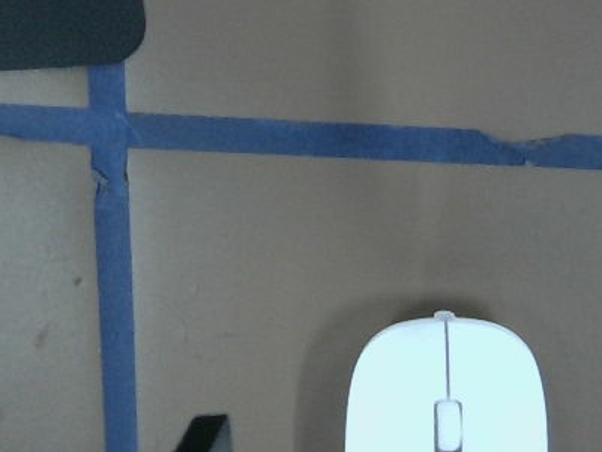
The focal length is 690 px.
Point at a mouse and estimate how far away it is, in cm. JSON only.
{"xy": [446, 424], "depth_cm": 18.9}
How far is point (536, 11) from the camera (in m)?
0.185
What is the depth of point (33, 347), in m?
0.206
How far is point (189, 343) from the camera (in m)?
0.206
